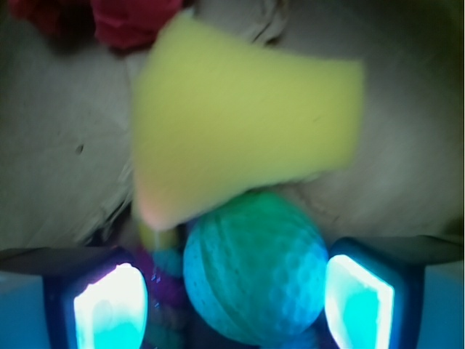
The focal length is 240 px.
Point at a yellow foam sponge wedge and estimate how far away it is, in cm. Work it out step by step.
Position in the image: (240, 131)
Edge pixels: (133, 114), (338, 167)
Apparent size = √((338 − 133)² + (167 − 114)²) = 212 px
Physical size ≈ 4.9 cm
Depth = focal length × physical size ÷ apparent size = 240 × 4.9 ÷ 212 = 5.5 cm
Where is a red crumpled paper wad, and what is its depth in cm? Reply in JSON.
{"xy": [124, 22], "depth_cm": 6.3}
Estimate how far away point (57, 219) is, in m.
0.080
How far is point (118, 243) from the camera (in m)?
0.081
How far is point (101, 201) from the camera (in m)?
0.081
